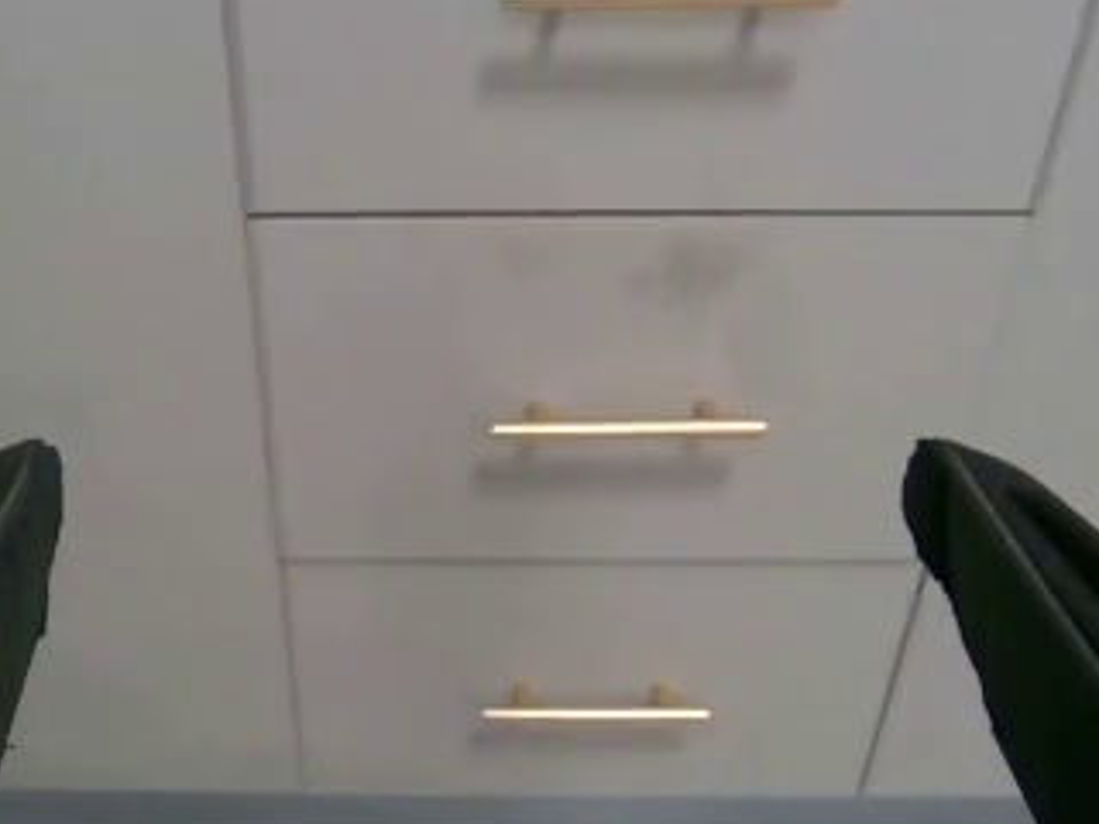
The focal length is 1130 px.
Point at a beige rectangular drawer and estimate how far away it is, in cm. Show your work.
Location: (767, 640)
Endpoints: (296, 677), (883, 682)
Apparent size = sqrt((883 - 296)**2 + (682 - 677)**2) = 587 px
Real size ~ 39.4 cm
Depth = focal length * real size / apparent size = 1130 * 39.4 / 587 = 75.8 cm
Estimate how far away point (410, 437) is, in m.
0.65
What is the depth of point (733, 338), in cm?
60.8
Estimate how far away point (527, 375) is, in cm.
62.1
